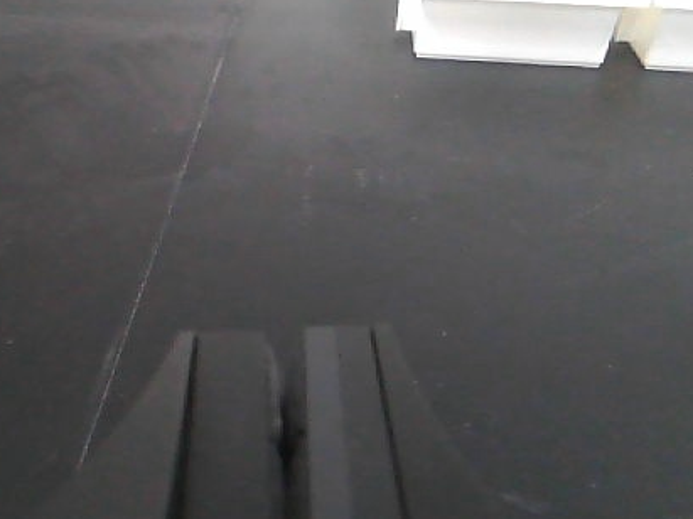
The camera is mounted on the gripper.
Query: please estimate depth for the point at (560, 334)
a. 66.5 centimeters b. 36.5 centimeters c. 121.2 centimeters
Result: b
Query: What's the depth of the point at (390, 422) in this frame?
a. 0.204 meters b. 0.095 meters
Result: b
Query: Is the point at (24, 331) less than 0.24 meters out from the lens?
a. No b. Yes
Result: a
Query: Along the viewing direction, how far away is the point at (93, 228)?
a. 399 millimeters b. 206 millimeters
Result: a
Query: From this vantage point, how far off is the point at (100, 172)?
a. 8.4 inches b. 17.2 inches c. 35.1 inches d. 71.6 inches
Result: b
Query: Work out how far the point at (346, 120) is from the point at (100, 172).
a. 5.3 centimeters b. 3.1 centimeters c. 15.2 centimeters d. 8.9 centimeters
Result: c
